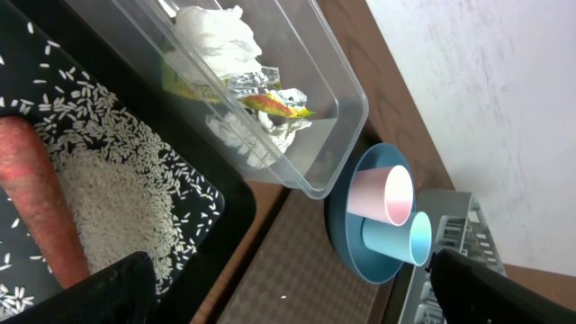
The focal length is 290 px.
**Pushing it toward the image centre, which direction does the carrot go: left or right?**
Right

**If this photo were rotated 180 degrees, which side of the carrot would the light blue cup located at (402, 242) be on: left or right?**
Left

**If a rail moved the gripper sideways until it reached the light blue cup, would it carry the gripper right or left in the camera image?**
Right

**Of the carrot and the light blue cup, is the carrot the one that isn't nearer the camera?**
No

